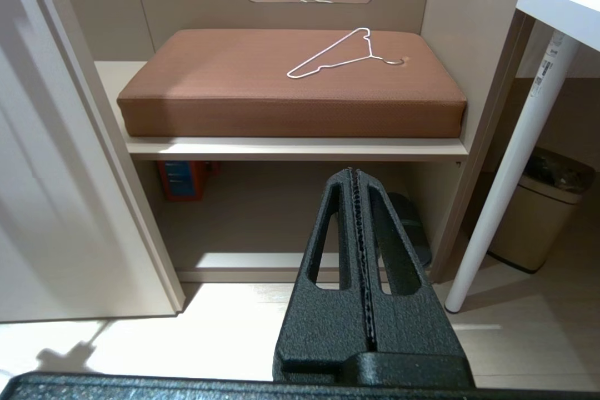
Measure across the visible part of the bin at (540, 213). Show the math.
True size ≈ 32.1 cm
Edge pixels: (516, 268), (567, 157)
Size in pixels = √((567 - 516)² + (268 - 157)²) = 122 px
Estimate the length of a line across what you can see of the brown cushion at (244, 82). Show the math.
True size ≈ 65.8 cm
Edge pixels: (129, 82), (455, 84)
Size in pixels = √((455 - 129)² + (84 - 82)²) = 326 px
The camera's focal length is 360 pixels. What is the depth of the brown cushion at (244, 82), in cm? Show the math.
Distance from the camera = focal length × true size / size in pixels = 360 × 65.8 / 326 = 72.7 cm
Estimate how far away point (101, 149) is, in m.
0.581
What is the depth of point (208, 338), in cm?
84.8
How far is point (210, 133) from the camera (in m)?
0.719
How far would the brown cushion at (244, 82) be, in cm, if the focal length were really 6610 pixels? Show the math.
Distance from the camera = focal length × true size / size in pixels = 6610 × 65.8 / 326 = 1334.2 cm
